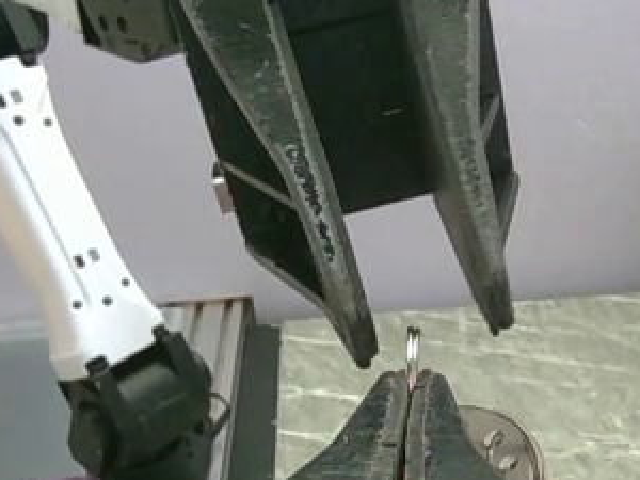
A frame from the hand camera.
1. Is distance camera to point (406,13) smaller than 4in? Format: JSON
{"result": false}
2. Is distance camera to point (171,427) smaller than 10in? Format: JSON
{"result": false}
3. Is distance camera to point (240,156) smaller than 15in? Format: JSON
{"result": true}
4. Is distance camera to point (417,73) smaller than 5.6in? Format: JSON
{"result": false}
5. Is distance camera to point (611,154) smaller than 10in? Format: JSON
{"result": false}
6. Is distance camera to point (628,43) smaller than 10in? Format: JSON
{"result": false}
